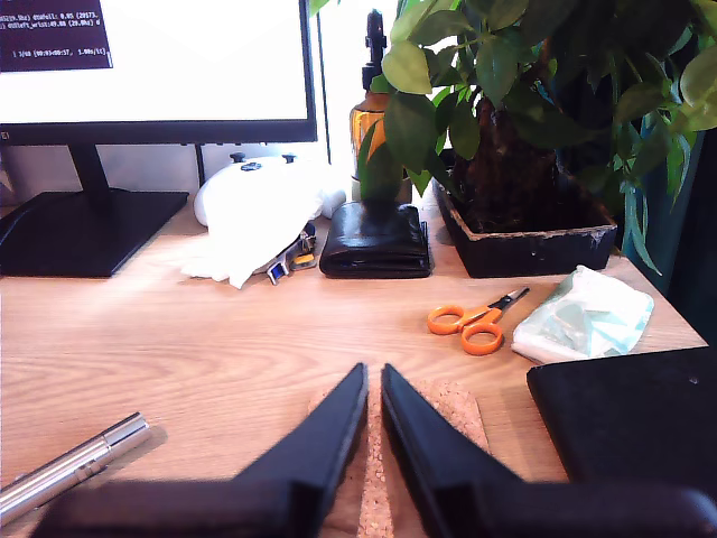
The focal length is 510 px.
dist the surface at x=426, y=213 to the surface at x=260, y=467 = 48 cm
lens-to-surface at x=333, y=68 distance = 54 cm
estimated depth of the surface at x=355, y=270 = 43 cm
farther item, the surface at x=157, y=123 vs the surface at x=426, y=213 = the surface at x=426, y=213
